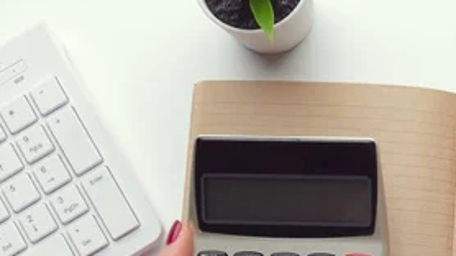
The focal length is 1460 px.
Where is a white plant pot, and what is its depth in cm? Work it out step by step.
Pixel: (281, 30)
Edges: (209, 18), (314, 20)
Size in pixels = √((314 − 209)² + (20 − 18)²) = 105 px
True size ≈ 5.6 cm
Distance = focal length × true size / size in pixels = 1460 × 5.6 / 105 = 77.9 cm
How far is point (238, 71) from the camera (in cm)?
80.5
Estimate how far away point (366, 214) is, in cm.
76.2
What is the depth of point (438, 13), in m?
0.806
